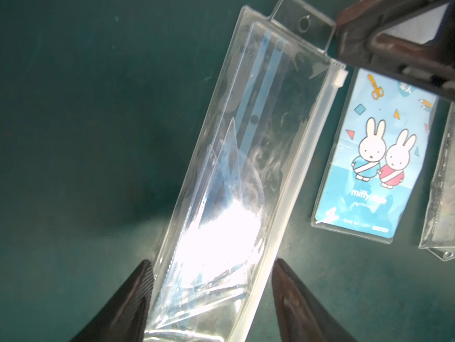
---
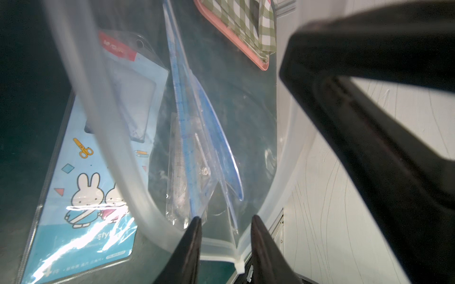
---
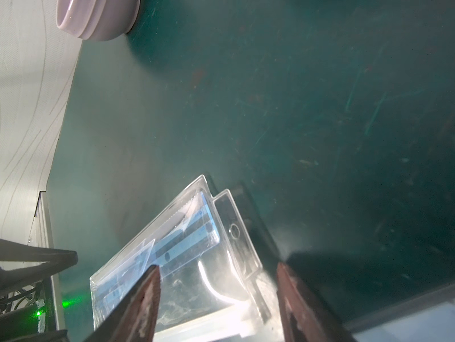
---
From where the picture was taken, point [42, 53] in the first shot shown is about 95 mm away.
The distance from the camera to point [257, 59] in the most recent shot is 125 mm.
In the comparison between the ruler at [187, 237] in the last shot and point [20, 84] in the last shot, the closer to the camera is the ruler at [187, 237] in the last shot.
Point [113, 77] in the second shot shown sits 165 mm from the camera.
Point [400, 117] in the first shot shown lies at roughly 164 mm from the camera.
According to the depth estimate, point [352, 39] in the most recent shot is 95 mm from the camera.
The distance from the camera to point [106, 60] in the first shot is 105 mm.
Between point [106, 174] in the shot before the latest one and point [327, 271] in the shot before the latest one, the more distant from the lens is point [327, 271] in the shot before the latest one.
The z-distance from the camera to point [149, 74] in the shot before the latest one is 195 mm.
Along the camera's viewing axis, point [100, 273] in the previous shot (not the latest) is 163 mm out.
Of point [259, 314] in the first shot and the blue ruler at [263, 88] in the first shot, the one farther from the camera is point [259, 314] in the first shot.
